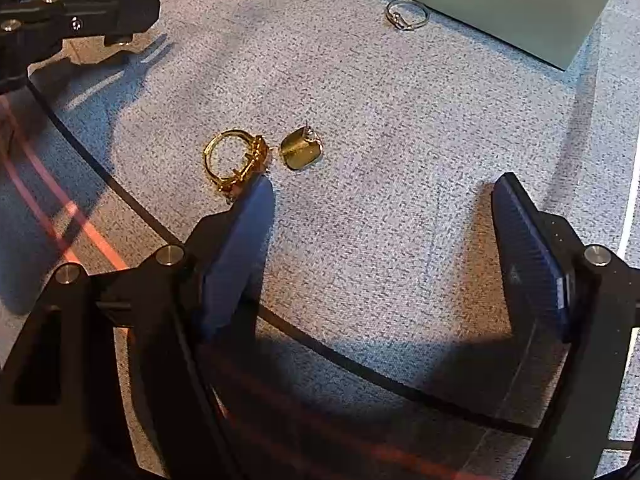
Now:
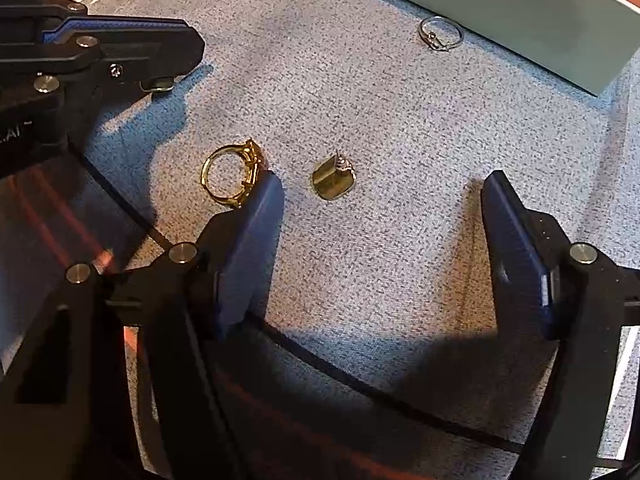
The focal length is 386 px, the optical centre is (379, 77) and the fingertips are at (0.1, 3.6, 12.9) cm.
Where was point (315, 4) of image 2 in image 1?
out of view
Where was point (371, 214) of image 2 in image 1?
[336, 182]
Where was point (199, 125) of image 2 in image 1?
[178, 105]
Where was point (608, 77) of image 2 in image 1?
[573, 50]
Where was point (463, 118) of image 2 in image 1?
[426, 91]
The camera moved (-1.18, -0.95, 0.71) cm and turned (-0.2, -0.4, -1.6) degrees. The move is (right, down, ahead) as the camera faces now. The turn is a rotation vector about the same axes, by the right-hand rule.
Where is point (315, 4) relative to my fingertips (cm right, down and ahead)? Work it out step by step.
Same point in image 1: out of view, so can't triangulate
Depth by eye ≈ 16.8 cm
Right of the camera ≈ -2.9 cm
Down from the camera ≈ -3.3 cm
From the fingertips = (right, down, depth) - fingertips = (-2.9, -3.3, 16.8) - (0.1, 3.6, 12.9) = (-3.0, -6.9, 3.9) cm
Between the fingers? no
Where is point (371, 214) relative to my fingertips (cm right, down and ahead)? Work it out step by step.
Same point in image 1: (336, 182)
Lens distortion: small
With the camera's turn undone = (336, 182) rotated by (0.2, 0.4, 1.6) degrees = (336, 179)
Disparity in x = 336 - 371 = -35 px
Pixels from centre = 336 - 379 = -43 px
Depth = (focal length * move right - pixels from centre * move ahead) / disparity = (386 * (-1.18) - (-43) * 0.71) / (-35) = (-455.48 - (-30.53)) / (-35) = -424.95 / (-35) = 12.1 cm
Right of the camera ≈ -0.3 cm
Down from the camera ≈ 4.5 cm
From the fingertips = (right, down, depth) - fingertips = (-0.3, 4.5, 12.1) - (0.1, 3.6, 12.9) = (-0.4, 0.9, -0.8) cm
Between the fingers? yes
